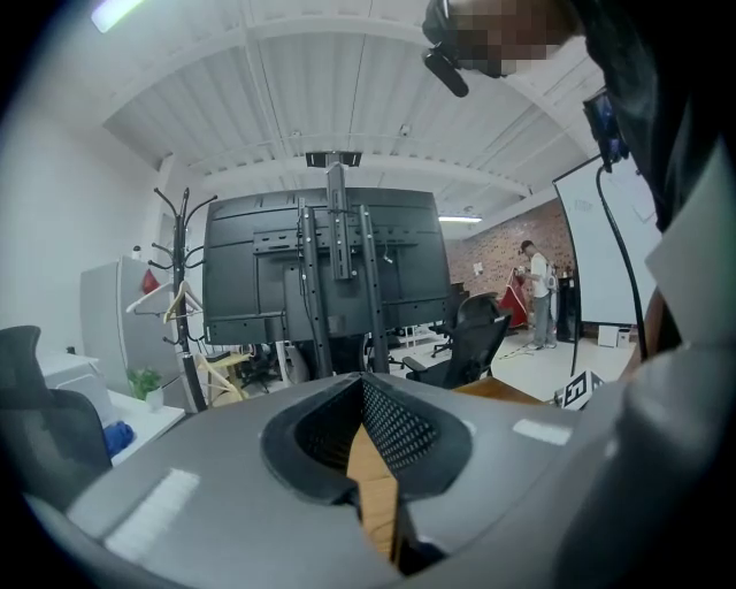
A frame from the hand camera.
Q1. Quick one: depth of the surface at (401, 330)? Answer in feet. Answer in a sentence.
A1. From where the picture was taken, the surface at (401, 330) is about 11.8 ft away.

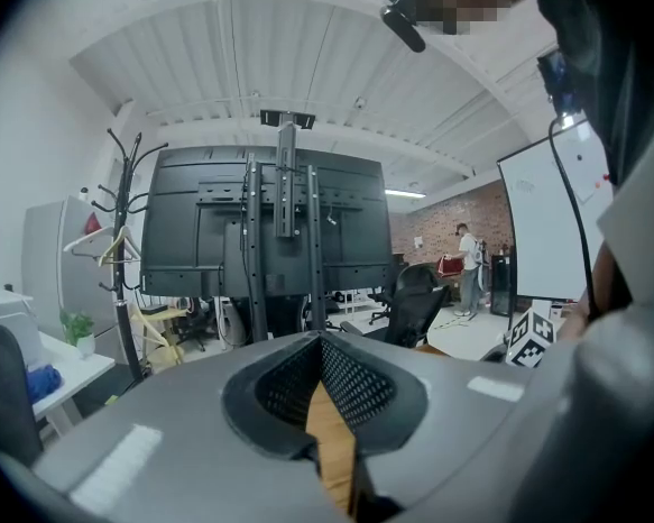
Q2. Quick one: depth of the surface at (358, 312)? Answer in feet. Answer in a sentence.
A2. From where the picture was taken, the surface at (358, 312) is about 10.9 ft away.

